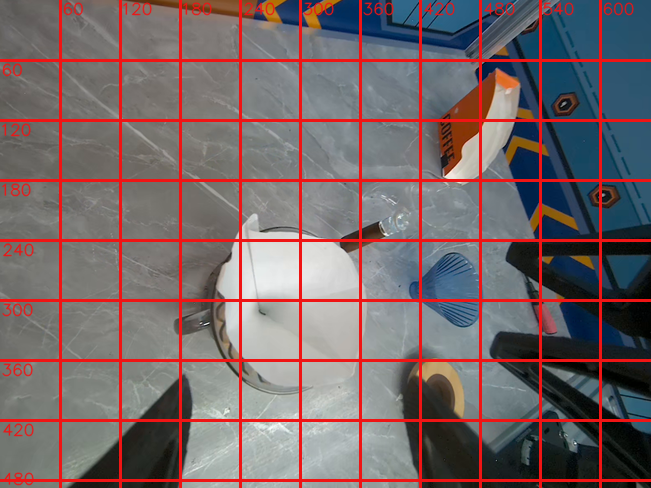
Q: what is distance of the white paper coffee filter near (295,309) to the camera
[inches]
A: about 9.4 inches
